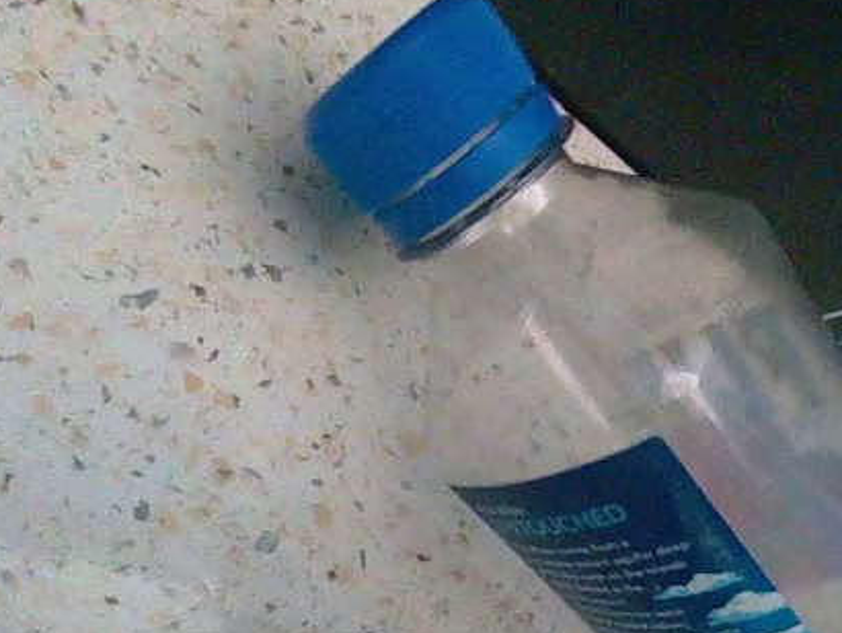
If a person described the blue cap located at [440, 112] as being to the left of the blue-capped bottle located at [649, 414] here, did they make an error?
no

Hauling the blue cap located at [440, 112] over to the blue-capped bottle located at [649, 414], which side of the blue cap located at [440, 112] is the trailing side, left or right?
left

